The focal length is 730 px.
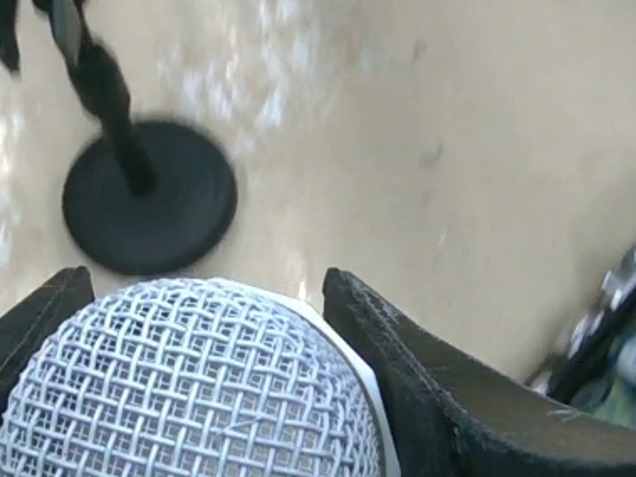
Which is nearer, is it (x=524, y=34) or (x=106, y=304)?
(x=106, y=304)

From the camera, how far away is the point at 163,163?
0.46m

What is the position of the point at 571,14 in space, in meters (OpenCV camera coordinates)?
(0.171, -0.154, 0.516)

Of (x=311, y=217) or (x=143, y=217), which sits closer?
(x=143, y=217)

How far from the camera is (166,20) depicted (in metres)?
0.48

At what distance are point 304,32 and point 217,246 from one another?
156mm

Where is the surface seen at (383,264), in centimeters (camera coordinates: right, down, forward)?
(4.0, 1.6, 48.7)

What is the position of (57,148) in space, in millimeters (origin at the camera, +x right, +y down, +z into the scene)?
(-173, -60, 465)

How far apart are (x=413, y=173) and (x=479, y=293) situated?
8.8 cm

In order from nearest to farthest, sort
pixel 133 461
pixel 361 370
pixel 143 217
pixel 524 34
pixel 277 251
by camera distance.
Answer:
pixel 133 461, pixel 361 370, pixel 143 217, pixel 277 251, pixel 524 34

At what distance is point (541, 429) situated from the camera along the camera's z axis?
7.6cm

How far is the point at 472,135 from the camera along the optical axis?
501 millimetres

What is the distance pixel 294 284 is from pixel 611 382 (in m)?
0.20

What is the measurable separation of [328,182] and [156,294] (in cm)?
39.9

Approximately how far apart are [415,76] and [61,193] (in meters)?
0.25

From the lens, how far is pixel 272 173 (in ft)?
1.58

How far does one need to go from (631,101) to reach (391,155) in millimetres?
167

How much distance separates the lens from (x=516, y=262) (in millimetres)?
498

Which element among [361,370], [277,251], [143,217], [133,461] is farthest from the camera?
[277,251]

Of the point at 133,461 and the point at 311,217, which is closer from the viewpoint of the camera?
the point at 133,461

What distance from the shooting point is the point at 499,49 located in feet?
1.66

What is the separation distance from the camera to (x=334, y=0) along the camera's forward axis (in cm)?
49.6

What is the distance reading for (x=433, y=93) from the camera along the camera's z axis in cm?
50.0
